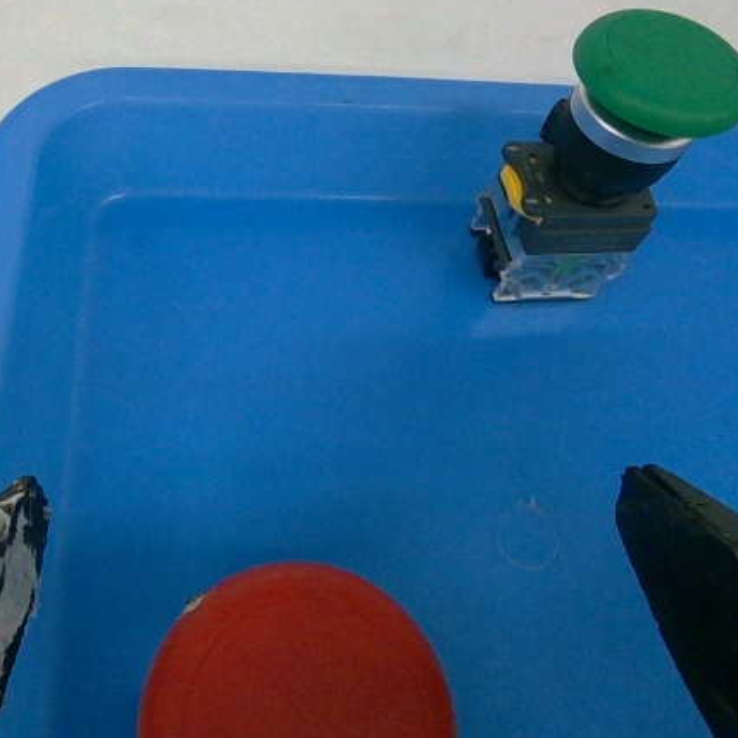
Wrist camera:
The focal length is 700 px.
<question>Robot self-check: advance 200 millimetres in gripper direction; still short of the shallow blue plastic tray?</question>
<answer>nope</answer>
<question>how to center the jaws on the red mushroom-cap push-button? left or right, up or down, how much
A rough figure will do.</question>
<answer>7 millimetres left, 1 millimetre down</answer>
<question>Exercise: find the lateral displacement from the fingertips to the shallow blue plastic tray. A rough figure will do.</question>
<answer>20 millimetres left</answer>
